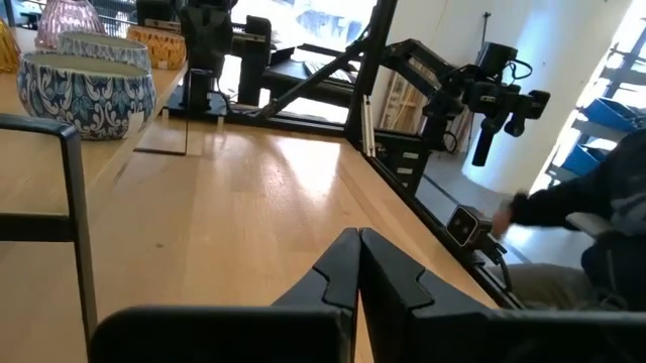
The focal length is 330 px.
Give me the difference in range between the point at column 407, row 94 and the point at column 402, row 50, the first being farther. 266.0 centimetres
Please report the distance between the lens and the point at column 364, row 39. 73.0 centimetres
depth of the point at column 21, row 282 25.5 centimetres
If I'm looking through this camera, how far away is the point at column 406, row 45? 95.4 centimetres
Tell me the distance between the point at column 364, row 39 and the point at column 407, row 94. 309.8 centimetres
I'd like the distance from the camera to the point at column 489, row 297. 37.7 centimetres
